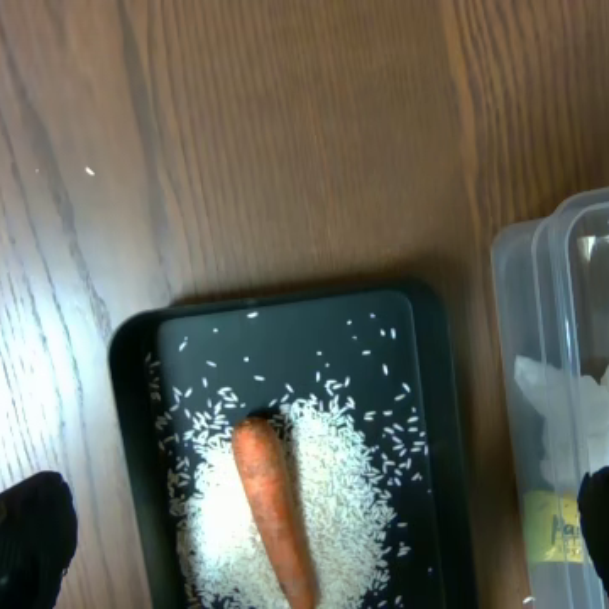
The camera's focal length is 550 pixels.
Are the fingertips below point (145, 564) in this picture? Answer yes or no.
No
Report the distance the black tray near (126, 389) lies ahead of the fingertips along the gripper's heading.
Around 192 mm
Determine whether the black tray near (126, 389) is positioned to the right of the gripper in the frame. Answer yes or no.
No
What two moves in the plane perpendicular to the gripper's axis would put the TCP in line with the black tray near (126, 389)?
Left: 114 mm, down: 111 mm
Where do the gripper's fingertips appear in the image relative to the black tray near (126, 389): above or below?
Below
